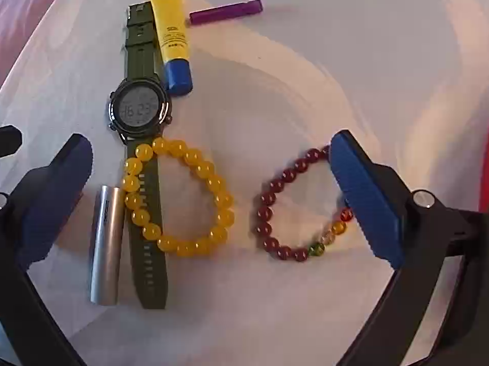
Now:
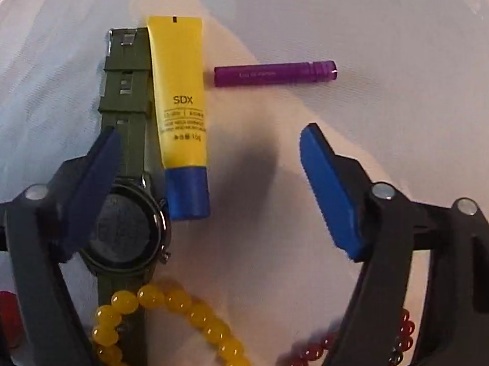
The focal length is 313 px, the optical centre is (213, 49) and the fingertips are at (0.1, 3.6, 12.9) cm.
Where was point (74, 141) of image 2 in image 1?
[111, 70]
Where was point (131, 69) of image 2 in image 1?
[143, 23]
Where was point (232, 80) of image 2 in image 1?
[201, 18]
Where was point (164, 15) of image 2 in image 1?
out of view
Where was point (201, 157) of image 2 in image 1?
[184, 55]
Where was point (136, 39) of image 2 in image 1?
[144, 7]
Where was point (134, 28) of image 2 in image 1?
[143, 2]
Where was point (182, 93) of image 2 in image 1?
[171, 26]
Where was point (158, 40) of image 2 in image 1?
[157, 4]
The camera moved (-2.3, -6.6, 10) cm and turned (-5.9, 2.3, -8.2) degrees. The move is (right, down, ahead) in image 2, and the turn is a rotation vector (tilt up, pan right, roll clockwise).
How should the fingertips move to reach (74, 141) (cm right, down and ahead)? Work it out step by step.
Same point in image 1: (111, 70)
Lens distortion: too large to triangulate
Depth by eye ≈ 14.0 cm
Right of the camera ≈ -6.9 cm
Down from the camera ≈ 4.6 cm
From the fingertips = (right, down, depth) − fingertips = (-6.9, 4.6, 14.0) − (0.1, 3.6, 12.9) = (-7.0, 1.0, 1.1) cm
Between the fingers? no
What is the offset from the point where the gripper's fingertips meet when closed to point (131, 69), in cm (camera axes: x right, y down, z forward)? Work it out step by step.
Same point in image 1: (143, 23)
Lens distortion: small
Without the rotation = (143, 23) rotated by (5.9, -2.3, 8.2) degrees = (135, -21)
Shift in y = -21 − 69 = -90 px
Pixels from centre = -21 − 49 = -70 px
Depth = (focal length × move down − pixels from centre × move ahead) / shift = (313 × (-6.6) − (-70) × 10) / (-90) = (-2065.8 − (-700)) / (-90) = -1365.8 / (-90) = 15.2 cm
Right of the camera = (x − centre x) × depth / focal length = (131 − 213) × 15.2 / 313 = -4.0 cm
Down from the camera = (y − centre y) × depth / focal length = (69 − 49) × 15.2 / 313 = 1.0 cm
From the fingertips = (right, down, depth) − fingertips = (-4.0, 1.0, 15.2) − (0.1, 3.6, 12.9) = (-4.1, -2.6, 2.3) cm
Between the fingers? no
